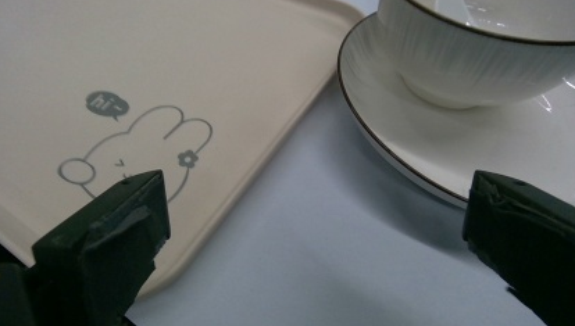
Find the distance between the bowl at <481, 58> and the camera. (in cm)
Looks like 13.0 cm.

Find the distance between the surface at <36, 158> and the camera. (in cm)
Looks like 16.7 cm.

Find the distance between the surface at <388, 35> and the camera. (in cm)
Looks like 16.2 cm.

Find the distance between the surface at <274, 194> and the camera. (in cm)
Looks like 15.9 cm.

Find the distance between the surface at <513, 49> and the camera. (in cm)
Looks like 12.3 cm.

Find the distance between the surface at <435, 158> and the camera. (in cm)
Looks like 16.8 cm.

